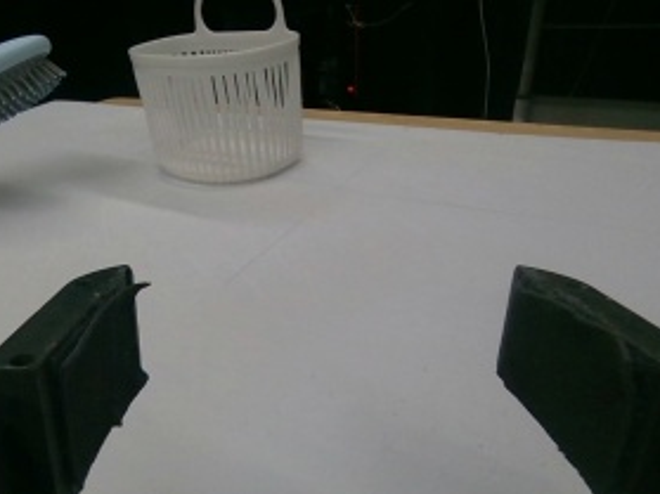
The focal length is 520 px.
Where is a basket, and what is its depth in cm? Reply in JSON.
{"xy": [218, 79], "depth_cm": 34.3}
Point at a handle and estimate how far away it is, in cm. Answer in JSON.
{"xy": [204, 29], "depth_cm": 42.8}
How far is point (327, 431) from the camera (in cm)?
18.8
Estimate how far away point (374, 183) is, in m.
0.370
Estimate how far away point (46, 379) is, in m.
0.067
